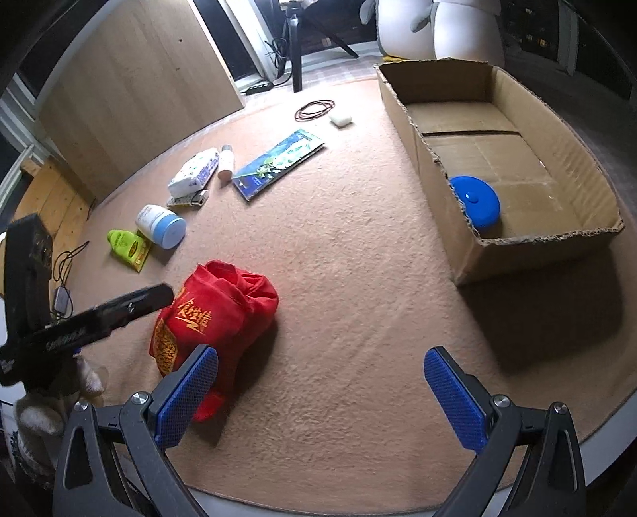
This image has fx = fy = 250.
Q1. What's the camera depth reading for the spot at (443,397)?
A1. 0.08 m

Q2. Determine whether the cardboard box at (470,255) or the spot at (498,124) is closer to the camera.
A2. the cardboard box at (470,255)

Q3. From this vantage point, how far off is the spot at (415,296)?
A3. 0.16 m

